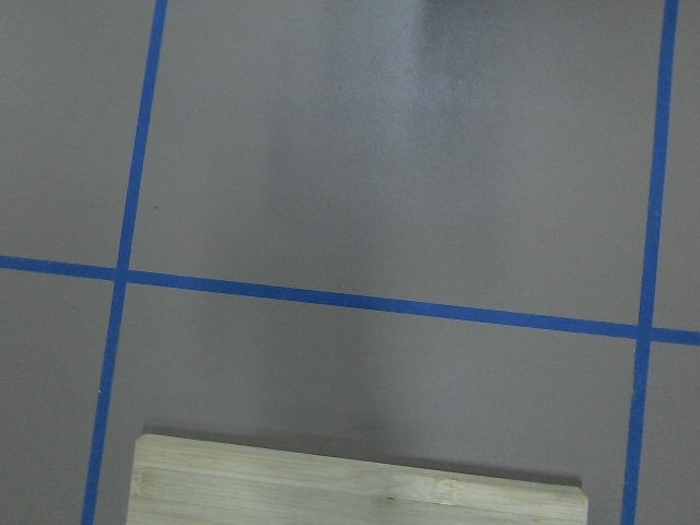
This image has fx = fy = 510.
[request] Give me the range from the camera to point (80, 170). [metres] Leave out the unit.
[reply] 0.410
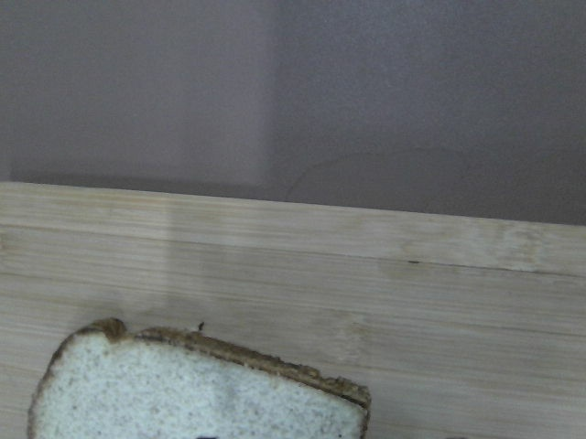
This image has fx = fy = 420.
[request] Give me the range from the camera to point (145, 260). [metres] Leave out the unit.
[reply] 0.187
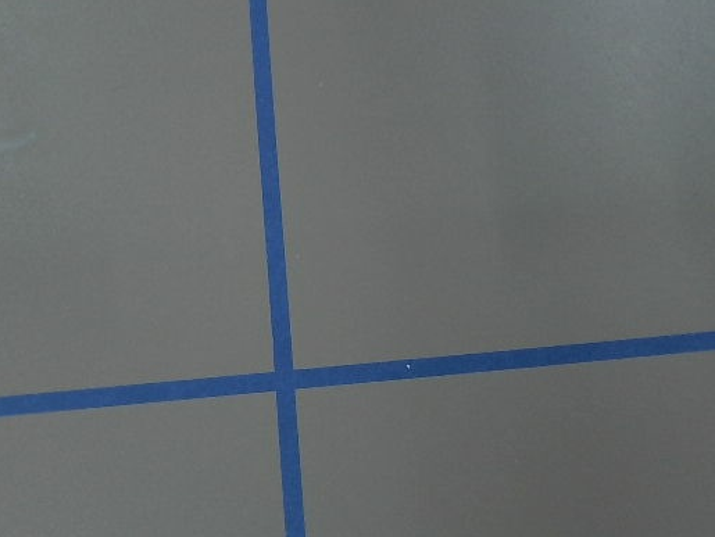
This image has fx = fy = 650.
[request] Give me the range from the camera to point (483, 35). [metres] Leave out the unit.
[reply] 0.375
